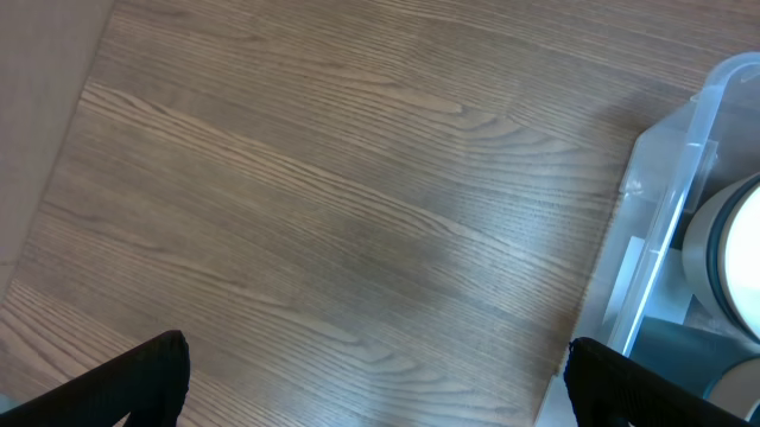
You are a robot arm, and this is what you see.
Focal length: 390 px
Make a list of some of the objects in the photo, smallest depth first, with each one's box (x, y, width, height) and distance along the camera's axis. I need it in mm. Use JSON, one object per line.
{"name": "white round container", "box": [682, 174, 78, 166], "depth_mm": 297}
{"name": "clear plastic bin", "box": [537, 52, 223, 375], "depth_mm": 381}

